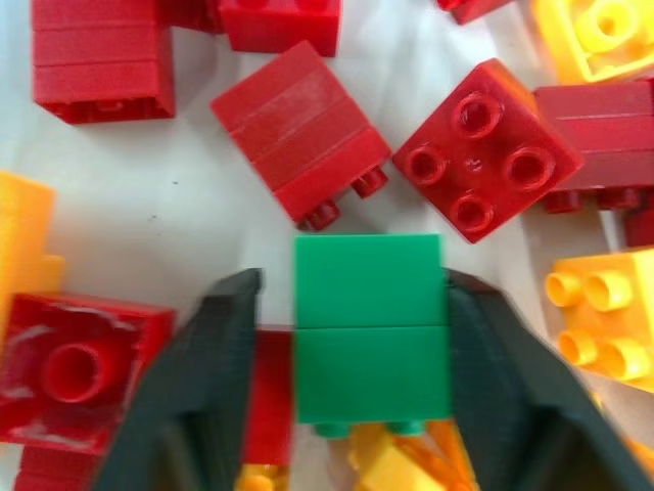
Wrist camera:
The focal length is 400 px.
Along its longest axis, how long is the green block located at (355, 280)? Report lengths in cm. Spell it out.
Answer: three centimetres
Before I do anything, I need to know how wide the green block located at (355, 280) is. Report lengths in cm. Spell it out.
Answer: two centimetres
